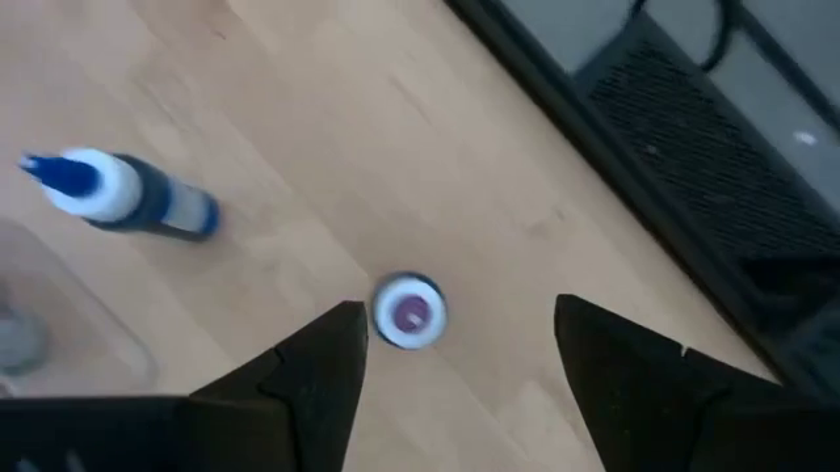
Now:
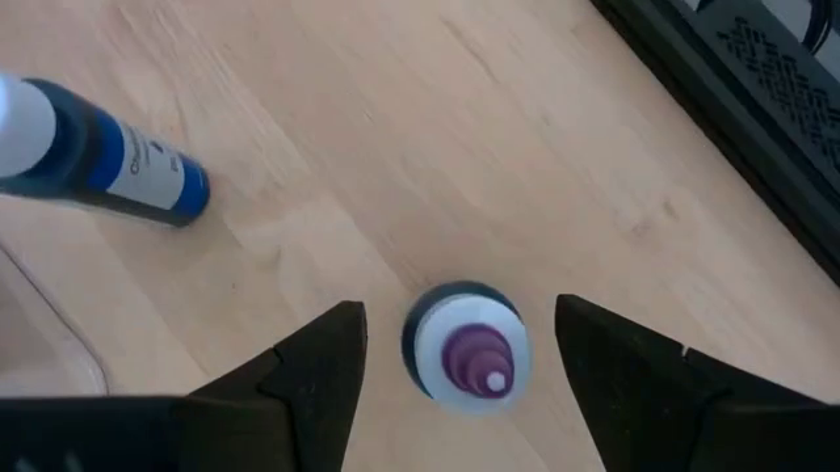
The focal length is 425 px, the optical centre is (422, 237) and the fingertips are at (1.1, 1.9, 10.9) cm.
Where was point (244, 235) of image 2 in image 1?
[249, 247]
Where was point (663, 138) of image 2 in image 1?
[554, 164]
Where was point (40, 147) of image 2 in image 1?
[132, 202]
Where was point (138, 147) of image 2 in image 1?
[179, 192]
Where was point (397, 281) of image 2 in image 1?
[363, 274]
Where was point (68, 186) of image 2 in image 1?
[143, 223]
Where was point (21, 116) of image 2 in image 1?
[125, 185]
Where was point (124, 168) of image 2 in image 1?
[170, 206]
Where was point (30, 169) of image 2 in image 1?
[125, 216]
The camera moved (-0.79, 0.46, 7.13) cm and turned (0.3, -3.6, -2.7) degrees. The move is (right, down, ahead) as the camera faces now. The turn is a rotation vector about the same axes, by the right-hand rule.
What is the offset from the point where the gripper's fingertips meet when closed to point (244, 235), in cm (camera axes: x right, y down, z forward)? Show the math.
Same point in image 1: (249, 247)
Lens distortion: small
Corrected for the turn = (249, 247) rotated by (-0.3, 3.6, 2.7) degrees = (279, 242)
Parallax in x = 279 - 244 = 35 px
Pixels from centre = 279 - 422 = -143 px
Depth = (focal length * move right - pixels from centre * move ahead) / parallax = (425 * (-0.79) - (-143) * 7.13) / 35 = (-335.75 - (-1019.59)) / 35 = 683.84 / 35 = 19.5 cm
Right of the camera = (x - centre x) * depth / focal length = (244 - 422) * 19.5 / 425 = -8.2 cm
Down from the camera = (y - centre y) * depth / focal length = (235 - 237) * 19.5 / 425 = -0.1 cm
Offset = (right, down, depth) - fingertips = (-8.2, -0.1, 19.5) - (1.1, 1.9, 10.9) = (-9.3, -2.0, 8.6) cm
Is that point where the fingertips would close? no
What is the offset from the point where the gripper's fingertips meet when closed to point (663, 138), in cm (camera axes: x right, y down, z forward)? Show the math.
Same point in image 1: (554, 164)
Lens distortion: small
Corrected for the turn = (554, 164) rotated by (-0.3, 3.6, 2.7) degrees = (587, 172)
Parallax in x = 587 - 663 = -76 px
Pixels from centre = 587 - 422 = 165 px
Depth = (focal length * move right - pixels from centre * move ahead) / parallax = (425 * (-0.79) - 165 * 7.13) / (-76) = (-335.75 - 1176.45) / (-76) = -1512.2 / (-76) = 19.9 cm
Right of the camera ~ 11.4 cm
Down from the camera ~ -4.7 cm
Offset = (right, down, depth) - fingertips = (11.4, -4.7, 19.9) - (1.1, 1.9, 10.9) = (10.3, -6.6, 9.0) cm
Is that point where the fingertips would close? no
